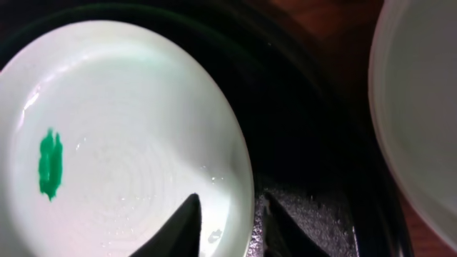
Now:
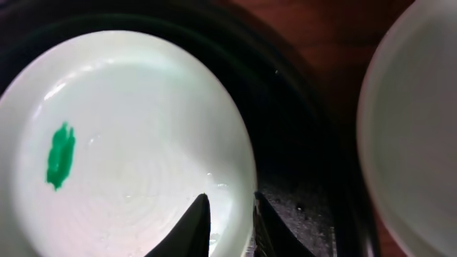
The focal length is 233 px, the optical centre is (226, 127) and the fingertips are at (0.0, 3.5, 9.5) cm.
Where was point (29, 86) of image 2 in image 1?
[8, 93]
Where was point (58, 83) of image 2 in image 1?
[36, 88]
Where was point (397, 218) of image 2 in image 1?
[427, 199]
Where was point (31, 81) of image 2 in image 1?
[9, 87]
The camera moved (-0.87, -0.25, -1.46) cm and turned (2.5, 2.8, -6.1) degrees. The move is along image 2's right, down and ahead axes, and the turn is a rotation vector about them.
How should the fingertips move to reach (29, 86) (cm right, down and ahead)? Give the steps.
In image 1: (8, 93)
Lens distortion: small
Corrected for the turn = (8, 93) rotated by (-2.5, -2.8, 6.1) degrees = (-8, 77)
Shift in x = -8 − 29 = -37 px
Pixels from centre = -8 − 226 = -234 px
Depth = (focal length × move right − pixels from centre × move ahead) / shift = (233 × (-0.87) − (-234) × (-1.46)) / (-37) = (-202.71 − 341.64) / (-37) = -544.35 / (-37) = 14.7 cm
Right of the camera ≈ -12.6 cm
Down from the camera ≈ -2.6 cm
From the fingertips = (right, down, depth) − fingertips = (-12.6, -2.6, 14.7) − (0.0, 3.5, 9.5) = (-12.6, -6.1, 5.2) cm
Between the fingers? no
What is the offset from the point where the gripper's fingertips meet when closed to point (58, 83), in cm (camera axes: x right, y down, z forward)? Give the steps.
In image 1: (36, 88)
Lens distortion: small
Corrected for the turn = (36, 88) rotated by (-2.5, -2.8, 6.1) degrees = (23, 76)
Shift in x = 23 − 58 = -35 px
Pixels from centre = 23 − 226 = -203 px
Depth = (focal length × move right − pixels from centre × move ahead) / shift = (233 × (-0.87) − (-203) × (-1.46)) / (-35) = (-202.71 − 296.38) / (-35) = -499.09 / (-35) = 14.3 cm
Right of the camera ≈ -10.5 cm
Down from the camera ≈ -2.8 cm
From the fingertips = (right, down, depth) − fingertips = (-10.5, -2.8, 14.3) − (0.0, 3.5, 9.5) = (-10.5, -6.3, 4.8) cm
Between the fingers? no
